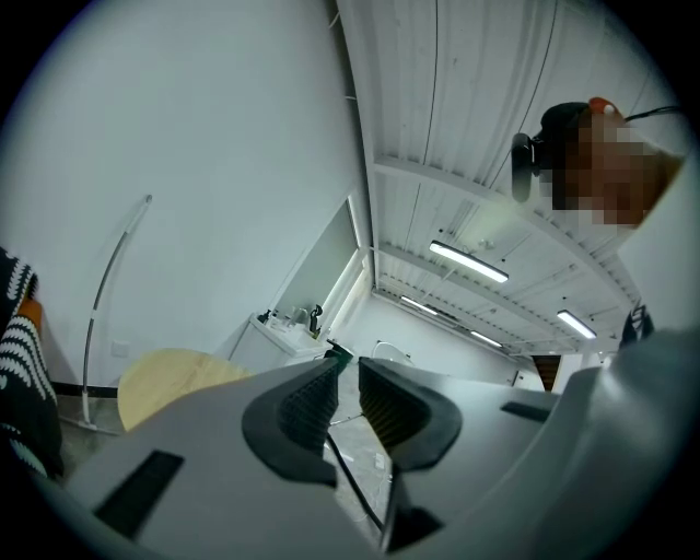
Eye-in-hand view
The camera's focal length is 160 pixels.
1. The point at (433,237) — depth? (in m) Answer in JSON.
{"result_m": 2.14}
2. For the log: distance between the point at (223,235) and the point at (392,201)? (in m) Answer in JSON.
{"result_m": 1.90}
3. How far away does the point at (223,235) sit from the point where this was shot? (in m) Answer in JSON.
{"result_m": 0.69}
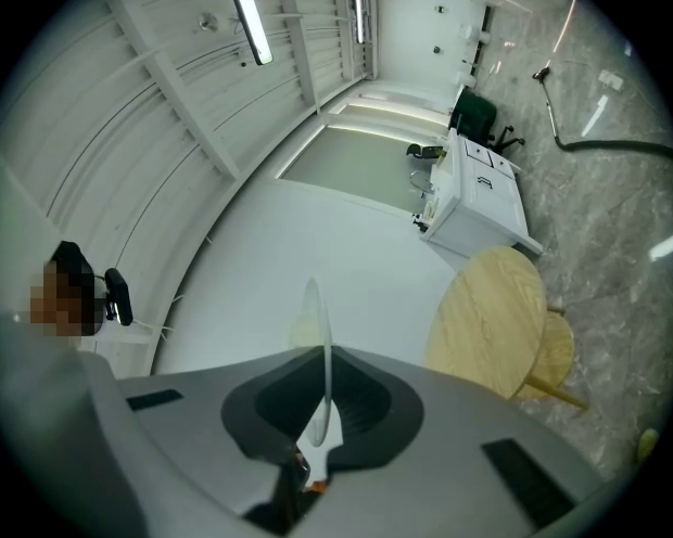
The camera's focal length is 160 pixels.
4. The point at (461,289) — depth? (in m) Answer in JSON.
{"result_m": 0.55}
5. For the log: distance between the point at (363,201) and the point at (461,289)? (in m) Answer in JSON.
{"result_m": 1.01}
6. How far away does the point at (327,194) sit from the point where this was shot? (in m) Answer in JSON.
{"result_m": 1.35}
